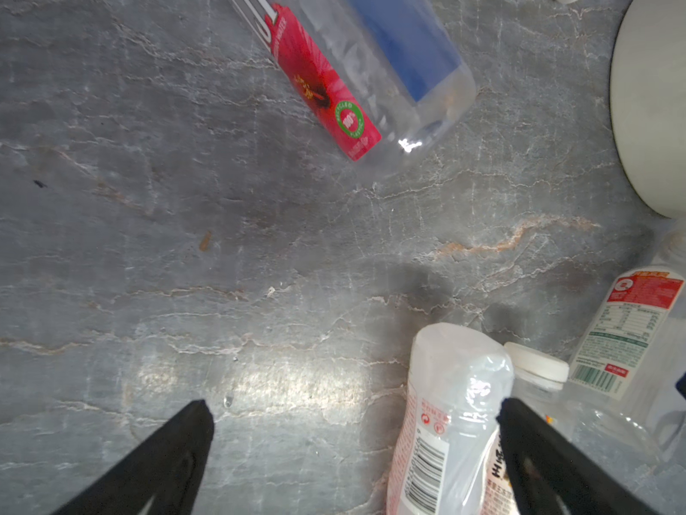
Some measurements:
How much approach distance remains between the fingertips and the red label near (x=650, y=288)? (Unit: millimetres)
133 mm or so.
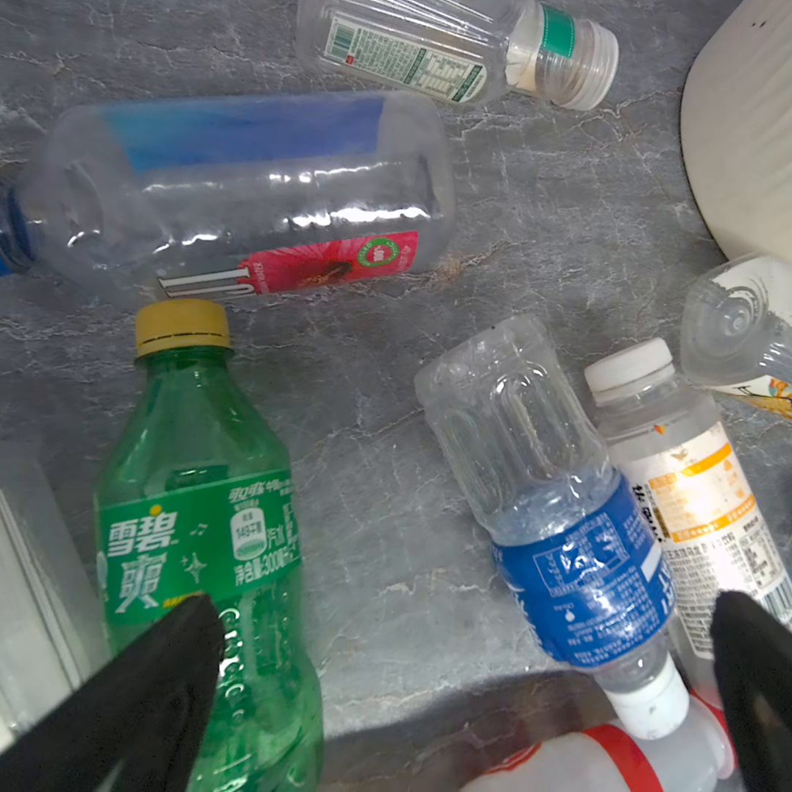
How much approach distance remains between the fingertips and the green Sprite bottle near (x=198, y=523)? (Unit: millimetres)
50 mm or so.
